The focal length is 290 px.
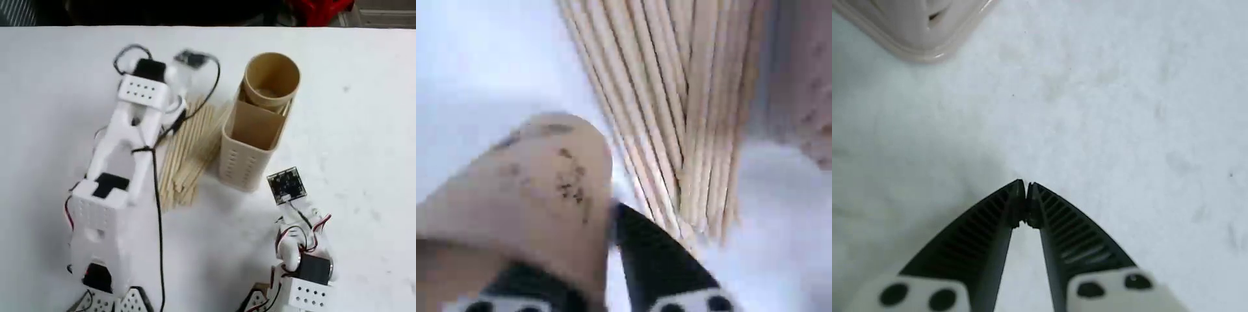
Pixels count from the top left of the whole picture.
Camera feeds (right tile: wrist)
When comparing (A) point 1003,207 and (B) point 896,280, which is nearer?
(B) point 896,280

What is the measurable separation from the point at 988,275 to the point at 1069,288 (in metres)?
0.03

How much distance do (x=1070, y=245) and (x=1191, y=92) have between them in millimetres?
185

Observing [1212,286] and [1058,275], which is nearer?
[1058,275]

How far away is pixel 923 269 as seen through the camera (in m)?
0.09

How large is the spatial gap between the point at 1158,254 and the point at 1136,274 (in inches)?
6.05

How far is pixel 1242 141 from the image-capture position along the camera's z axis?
0.794 feet

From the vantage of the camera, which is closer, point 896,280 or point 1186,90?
point 896,280

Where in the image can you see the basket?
[917, 33]

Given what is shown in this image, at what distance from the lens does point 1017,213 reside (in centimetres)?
12.6

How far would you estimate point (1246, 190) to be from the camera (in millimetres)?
243

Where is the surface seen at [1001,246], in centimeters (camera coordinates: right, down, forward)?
(-1.3, 3.5, 10.8)

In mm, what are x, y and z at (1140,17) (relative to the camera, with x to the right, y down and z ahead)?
(74, -96, 210)

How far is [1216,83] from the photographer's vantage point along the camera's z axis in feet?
0.76

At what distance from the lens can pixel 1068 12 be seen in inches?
7.66

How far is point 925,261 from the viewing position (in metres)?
0.09

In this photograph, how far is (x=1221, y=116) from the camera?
235 millimetres
